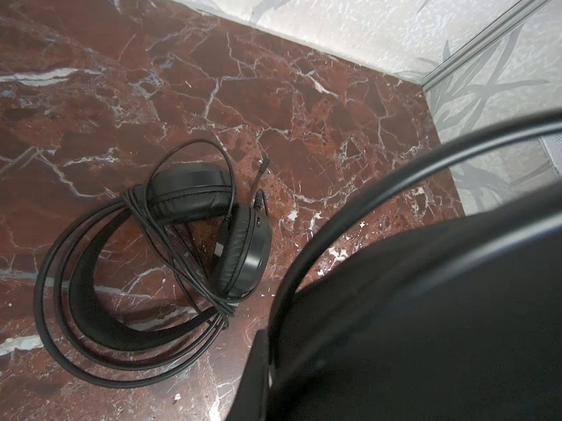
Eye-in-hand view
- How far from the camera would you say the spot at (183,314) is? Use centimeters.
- 28.8 centimeters
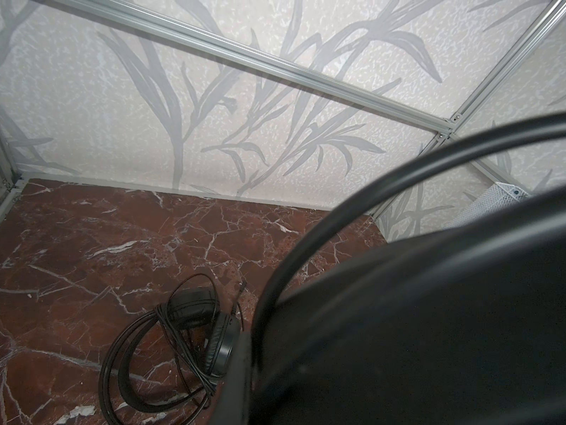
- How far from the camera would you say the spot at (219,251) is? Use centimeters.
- 61.8 centimeters
